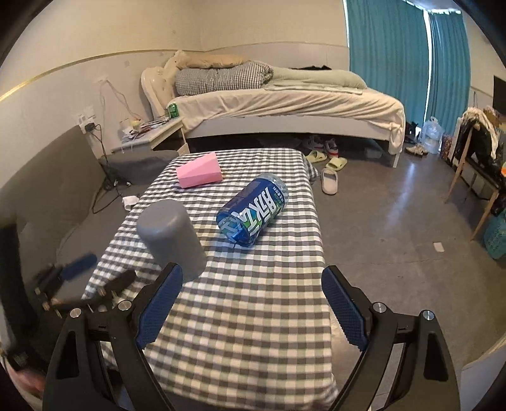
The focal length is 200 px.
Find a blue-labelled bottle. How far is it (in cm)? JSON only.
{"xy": [243, 217], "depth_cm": 25.3}
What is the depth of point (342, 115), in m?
1.208
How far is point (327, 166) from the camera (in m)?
1.410
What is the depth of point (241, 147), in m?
1.795
